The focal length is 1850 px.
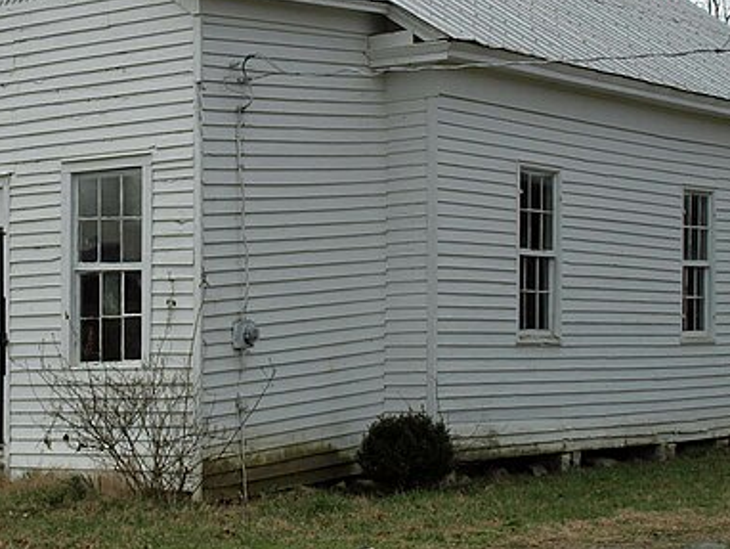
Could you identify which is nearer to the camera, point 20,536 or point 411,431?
point 20,536

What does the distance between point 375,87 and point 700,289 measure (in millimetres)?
6471

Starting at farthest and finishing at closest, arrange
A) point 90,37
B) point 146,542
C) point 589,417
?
point 589,417 → point 90,37 → point 146,542

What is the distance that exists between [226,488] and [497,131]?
4.80 metres

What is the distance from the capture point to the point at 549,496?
16.7 metres

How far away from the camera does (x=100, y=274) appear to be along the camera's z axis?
1620cm

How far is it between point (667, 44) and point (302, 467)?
966 cm

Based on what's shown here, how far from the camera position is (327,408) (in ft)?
54.8

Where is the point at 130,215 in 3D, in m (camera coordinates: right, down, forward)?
(-2.03, -0.51, 15.98)

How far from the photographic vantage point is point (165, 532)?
14.0m

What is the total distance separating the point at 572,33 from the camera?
2082 cm

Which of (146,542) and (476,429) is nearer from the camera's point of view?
(146,542)

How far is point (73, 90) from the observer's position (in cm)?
1632

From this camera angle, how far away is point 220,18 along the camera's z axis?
15583 mm

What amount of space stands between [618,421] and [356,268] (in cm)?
453

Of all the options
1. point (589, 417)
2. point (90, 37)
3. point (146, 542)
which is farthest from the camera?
point (589, 417)

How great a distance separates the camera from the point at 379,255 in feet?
56.9

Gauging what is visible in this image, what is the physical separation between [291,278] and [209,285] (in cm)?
111

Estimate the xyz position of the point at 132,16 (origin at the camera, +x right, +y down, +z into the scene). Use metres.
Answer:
(-2.01, -2.23, 15.88)

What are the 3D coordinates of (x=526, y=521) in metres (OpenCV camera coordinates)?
(1.27, 1.94, 14.89)

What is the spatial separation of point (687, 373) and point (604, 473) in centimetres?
302

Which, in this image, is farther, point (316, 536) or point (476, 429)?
point (476, 429)

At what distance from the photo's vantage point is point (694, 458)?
21203 mm
